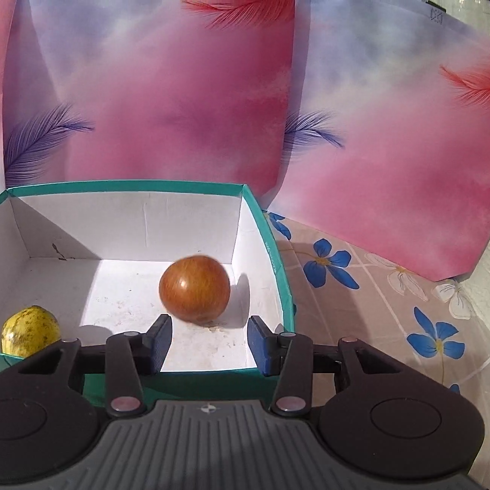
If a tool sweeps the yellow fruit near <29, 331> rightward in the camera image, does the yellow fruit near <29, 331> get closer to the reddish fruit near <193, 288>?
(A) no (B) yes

B

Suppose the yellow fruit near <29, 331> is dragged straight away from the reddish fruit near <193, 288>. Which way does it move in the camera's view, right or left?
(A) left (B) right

A

